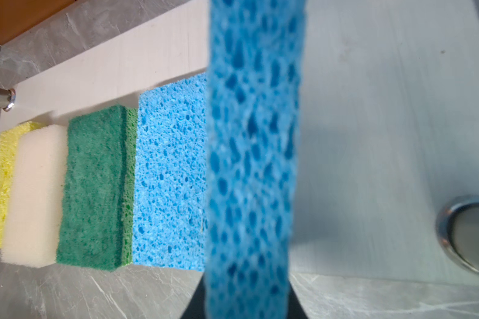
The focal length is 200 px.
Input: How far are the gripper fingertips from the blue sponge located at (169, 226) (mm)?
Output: 77
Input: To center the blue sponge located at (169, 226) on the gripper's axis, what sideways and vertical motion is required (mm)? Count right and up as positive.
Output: -55, -32
